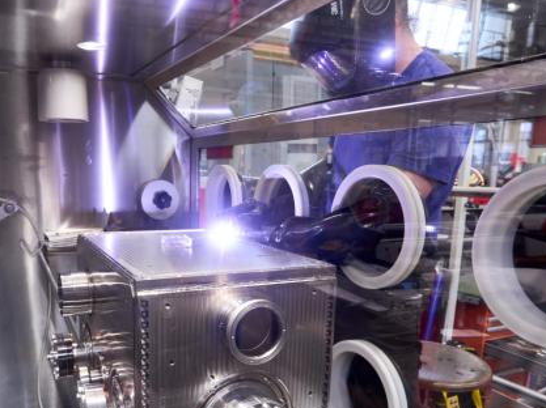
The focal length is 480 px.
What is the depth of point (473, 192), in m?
0.852
